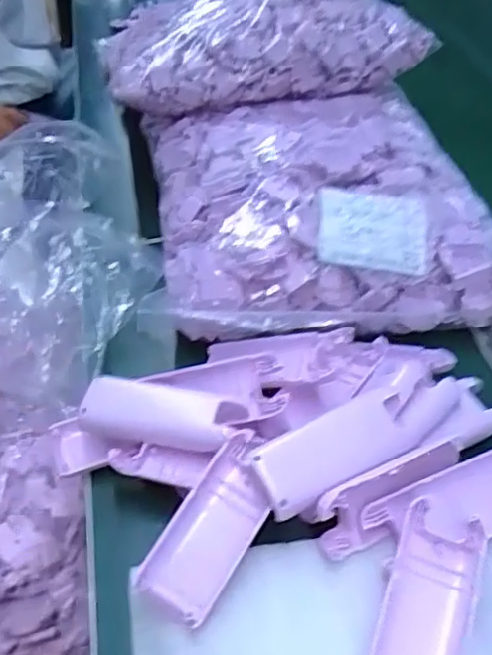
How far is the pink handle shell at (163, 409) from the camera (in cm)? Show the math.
Edges: (80, 403), (233, 431)
Physical span ≈ 9.8 cm
Span in the image = sqrt((233 - 80)^2 + (431 - 403)^2) = 156 px
Focal length ≈ 650 px
Depth = focal length * physical span / span in the image = 650 * 9.8 / 156 = 40.8 cm
